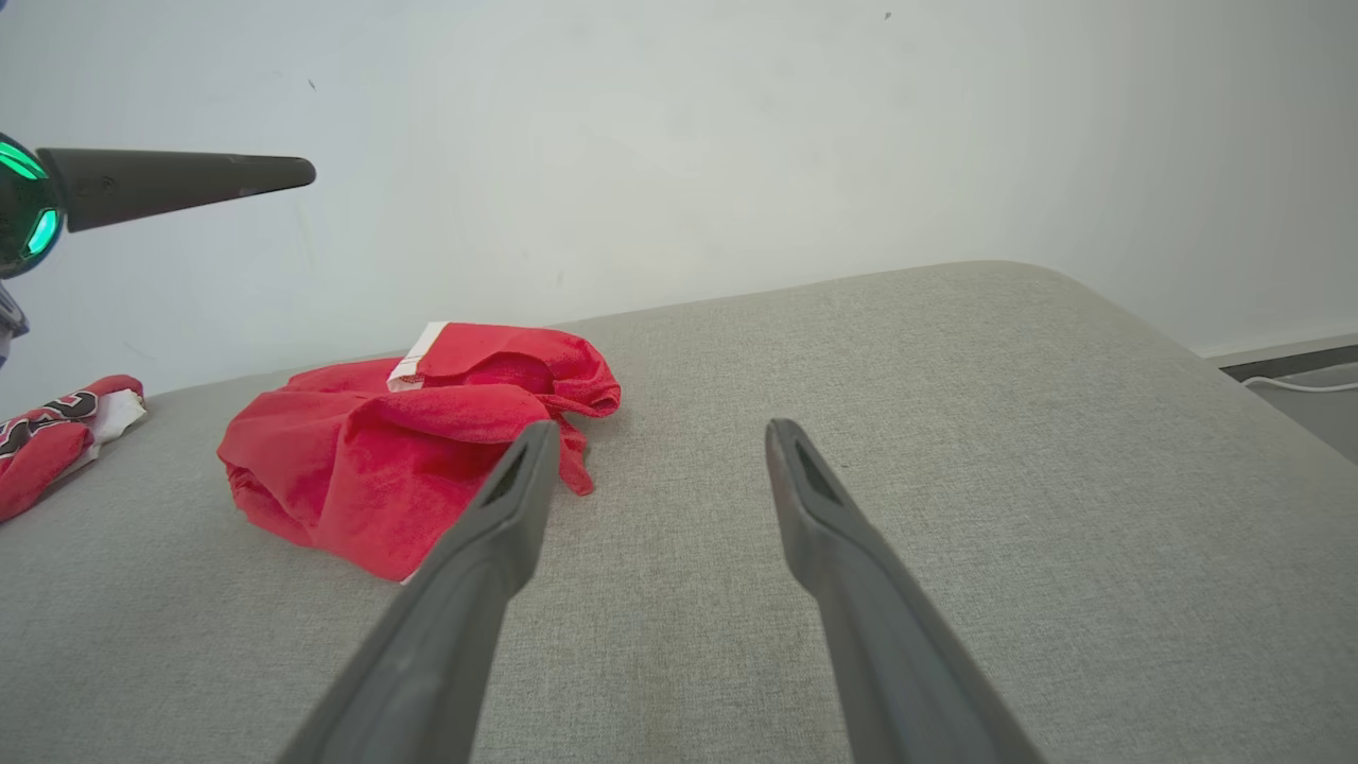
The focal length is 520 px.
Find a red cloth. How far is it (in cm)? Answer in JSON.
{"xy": [361, 459], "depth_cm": 22.5}
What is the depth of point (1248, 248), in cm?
61.0
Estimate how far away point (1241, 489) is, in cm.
22.8
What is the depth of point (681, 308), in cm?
47.2
